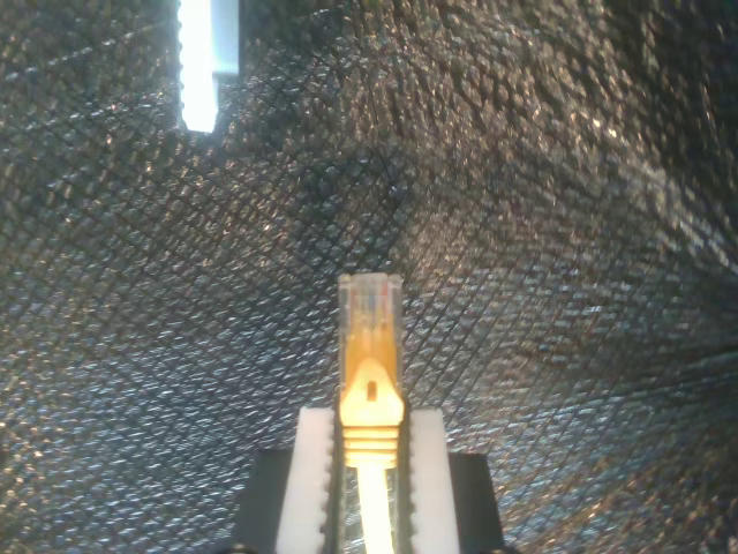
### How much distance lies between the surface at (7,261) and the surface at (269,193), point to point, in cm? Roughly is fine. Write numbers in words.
Fifteen centimetres.

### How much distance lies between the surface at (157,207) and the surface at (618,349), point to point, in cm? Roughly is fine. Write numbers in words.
Twenty-seven centimetres.

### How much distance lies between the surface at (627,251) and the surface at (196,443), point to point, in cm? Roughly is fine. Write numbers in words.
Twenty-six centimetres.

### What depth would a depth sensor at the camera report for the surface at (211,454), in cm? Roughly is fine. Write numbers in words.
Thirty-nine centimetres.

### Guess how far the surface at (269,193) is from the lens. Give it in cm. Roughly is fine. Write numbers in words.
Thirty-nine centimetres.

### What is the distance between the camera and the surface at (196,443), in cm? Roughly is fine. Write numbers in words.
Thirty-nine centimetres.

